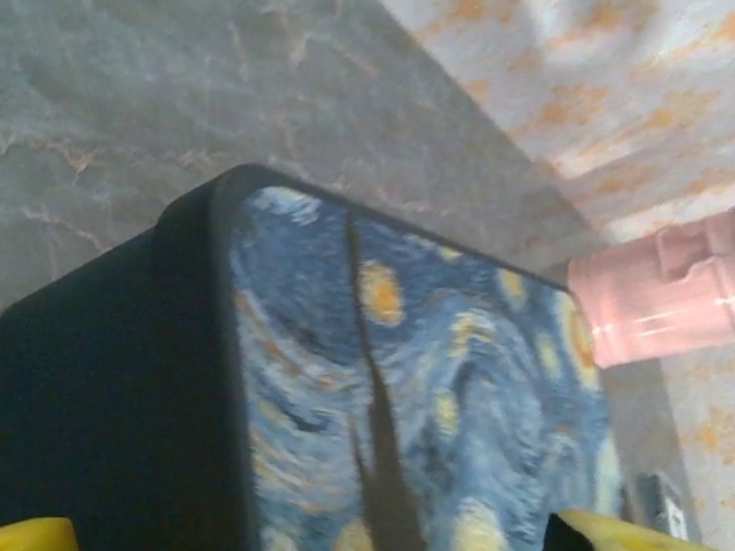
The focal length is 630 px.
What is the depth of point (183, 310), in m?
0.089
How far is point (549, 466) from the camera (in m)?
0.157
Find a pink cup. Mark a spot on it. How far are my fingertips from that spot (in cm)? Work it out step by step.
Where the fingertips would meet: pixel (309, 547), depth ≈ 9.4 cm
Pink cup: pixel (674, 291), depth ≈ 43.0 cm
Ahead = object depth - fingertip depth = 43.0 - 9.4 = 33.6 cm
Right of the fingertips ≈ 25.5 cm
Down from the fingertips ≈ -5.0 cm
Straight-line distance = √(ahead² + right² + down²) = √(33.6² + 25.5² + (-5.0)²) = 42.5 cm
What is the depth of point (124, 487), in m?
0.094
